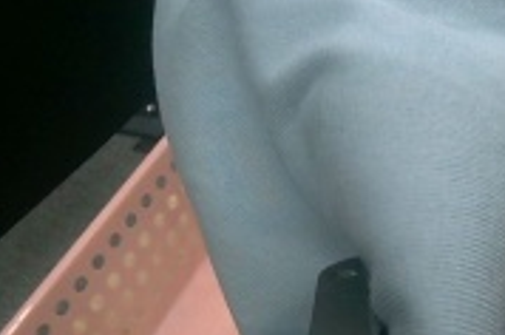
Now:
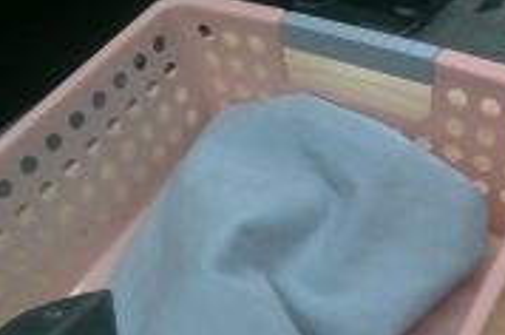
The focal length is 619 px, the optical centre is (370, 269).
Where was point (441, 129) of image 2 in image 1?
hidden
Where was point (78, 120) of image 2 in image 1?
[98, 261]
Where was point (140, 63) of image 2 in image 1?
[144, 205]
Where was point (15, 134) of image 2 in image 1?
[51, 282]
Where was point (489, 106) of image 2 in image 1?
hidden
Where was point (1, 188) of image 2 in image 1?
[43, 329]
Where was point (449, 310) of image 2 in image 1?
out of view
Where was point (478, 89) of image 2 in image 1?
hidden
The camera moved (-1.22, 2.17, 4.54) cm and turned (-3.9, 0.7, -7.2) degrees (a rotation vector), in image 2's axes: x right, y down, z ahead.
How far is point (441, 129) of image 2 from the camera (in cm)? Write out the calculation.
Match in image 1: hidden, so can't triangulate
Depth ~ 28.2 cm
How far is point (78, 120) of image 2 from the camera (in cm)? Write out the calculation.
Match in image 1: (98, 261)
Lens distortion: small
With the camera's turn undone = (98, 261) rotated by (3.9, -0.7, 7.2) degrees = (93, 184)
Disparity in y = 184 - 120 = 64 px
Pixels from centre = 184 - 269 = -85 px
Depth = (focal length * move down - pixels from centre * move ahead) / disparity = (619 * 2.17 - (-85) * 4.54) / 64 = (1343.23 - (-385.9)) / 64 = 1729.13 / 64 = 27.0 cm
